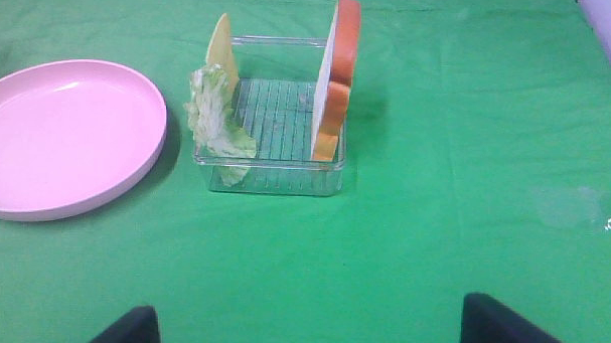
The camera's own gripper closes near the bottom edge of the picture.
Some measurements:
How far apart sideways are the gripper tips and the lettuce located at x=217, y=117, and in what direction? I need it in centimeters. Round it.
Left by 7 cm
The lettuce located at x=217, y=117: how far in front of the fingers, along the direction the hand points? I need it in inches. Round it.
15 in
